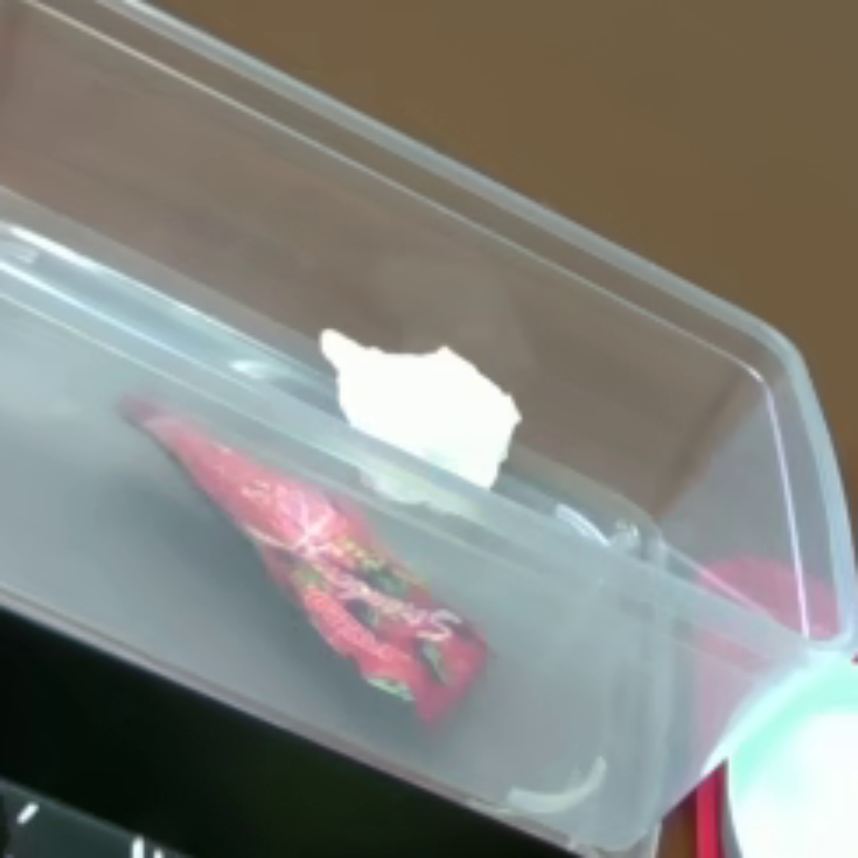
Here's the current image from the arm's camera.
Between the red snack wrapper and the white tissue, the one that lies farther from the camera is the white tissue.
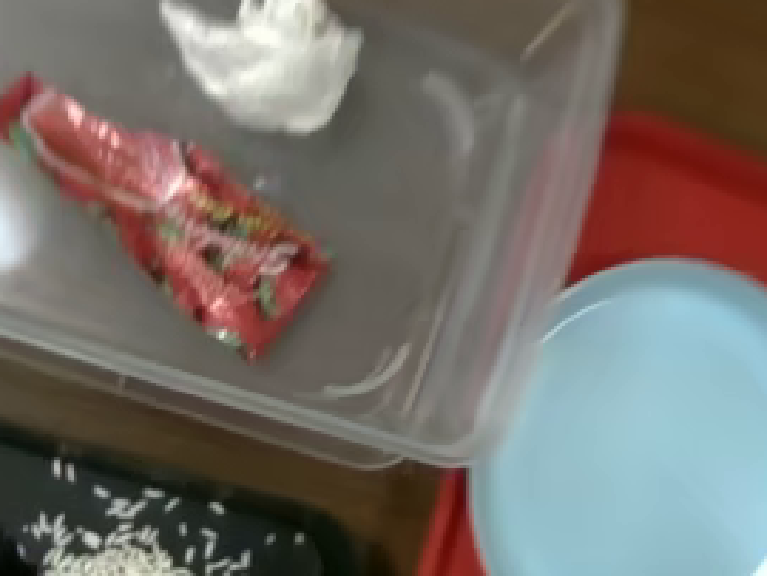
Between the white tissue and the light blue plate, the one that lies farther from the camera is the light blue plate.
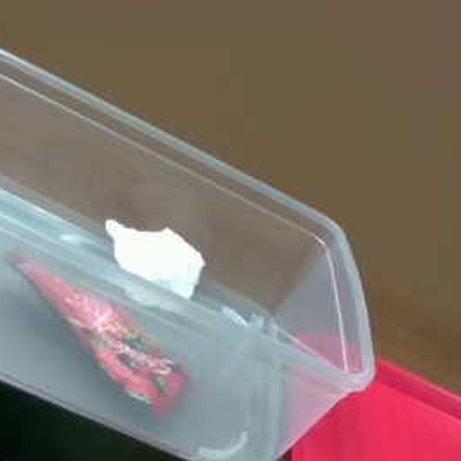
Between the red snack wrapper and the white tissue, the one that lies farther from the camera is the white tissue.
